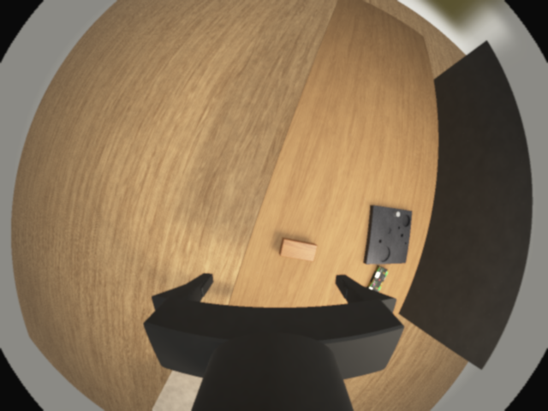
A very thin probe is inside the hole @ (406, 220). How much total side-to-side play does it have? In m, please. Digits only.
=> 0.040
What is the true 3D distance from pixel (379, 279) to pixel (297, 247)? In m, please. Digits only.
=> 0.298
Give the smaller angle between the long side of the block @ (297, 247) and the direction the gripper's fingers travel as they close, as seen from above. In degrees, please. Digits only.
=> 12
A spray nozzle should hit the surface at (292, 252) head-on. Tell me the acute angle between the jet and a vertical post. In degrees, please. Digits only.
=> 0
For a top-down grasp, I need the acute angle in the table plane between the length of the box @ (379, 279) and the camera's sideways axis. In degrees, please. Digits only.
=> 65
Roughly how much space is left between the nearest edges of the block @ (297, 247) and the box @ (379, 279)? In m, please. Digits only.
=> 0.218
